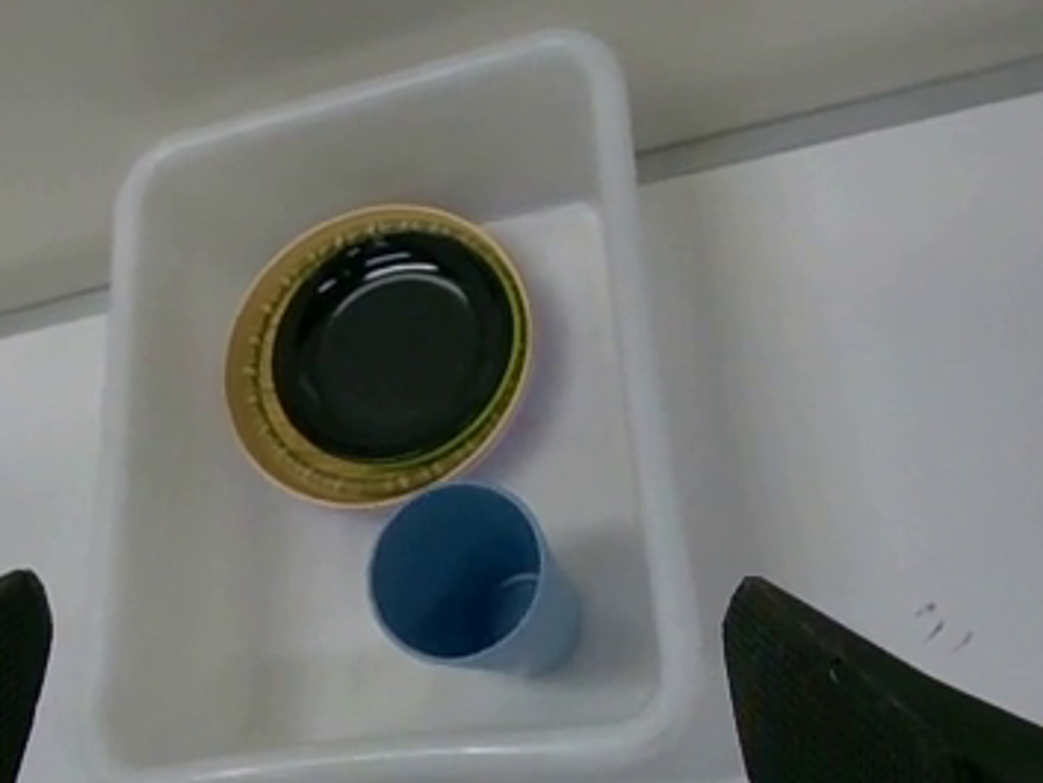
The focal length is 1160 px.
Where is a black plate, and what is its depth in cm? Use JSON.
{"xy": [391, 353], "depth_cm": 70.7}
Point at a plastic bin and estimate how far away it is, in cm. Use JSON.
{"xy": [240, 663], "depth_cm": 69.4}
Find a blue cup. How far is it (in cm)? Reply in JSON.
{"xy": [471, 592], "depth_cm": 61.3}
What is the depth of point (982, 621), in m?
0.57
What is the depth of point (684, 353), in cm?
67.7
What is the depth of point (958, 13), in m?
0.64
